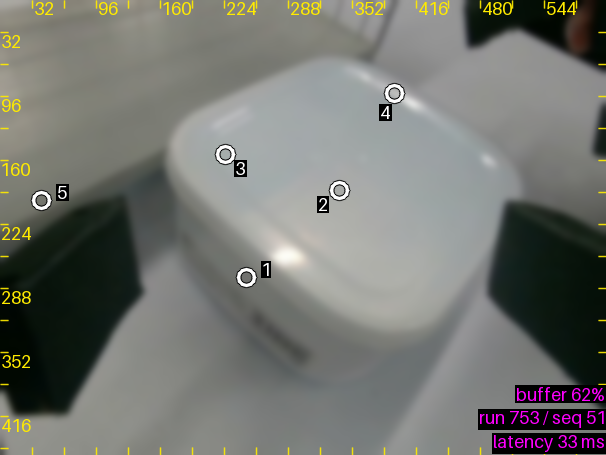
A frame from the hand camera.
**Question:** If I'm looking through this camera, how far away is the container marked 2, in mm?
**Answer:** 145 mm

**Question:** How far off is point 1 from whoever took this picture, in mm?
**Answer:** 140 mm

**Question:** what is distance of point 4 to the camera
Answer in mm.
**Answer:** 192 mm

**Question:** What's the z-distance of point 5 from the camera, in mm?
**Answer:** 168 mm

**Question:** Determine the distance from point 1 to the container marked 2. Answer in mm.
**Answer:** 44 mm

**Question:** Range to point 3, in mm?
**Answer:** 142 mm

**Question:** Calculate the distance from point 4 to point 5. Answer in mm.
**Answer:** 163 mm

